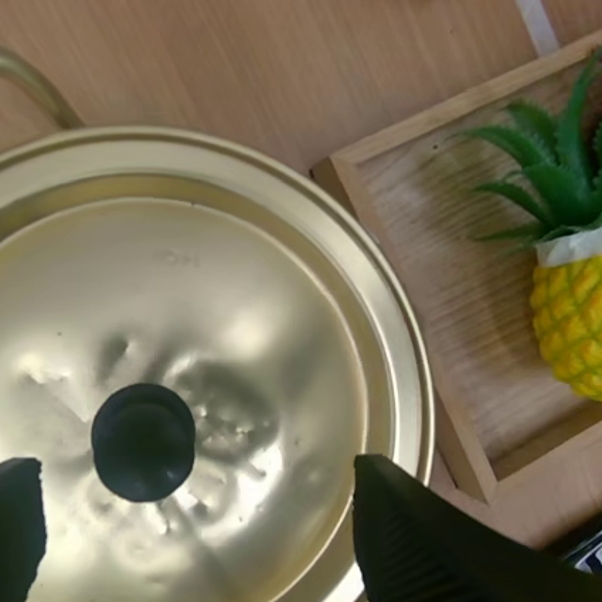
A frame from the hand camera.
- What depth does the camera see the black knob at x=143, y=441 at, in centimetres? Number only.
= 13.3
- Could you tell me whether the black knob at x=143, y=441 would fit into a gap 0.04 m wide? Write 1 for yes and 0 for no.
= 1
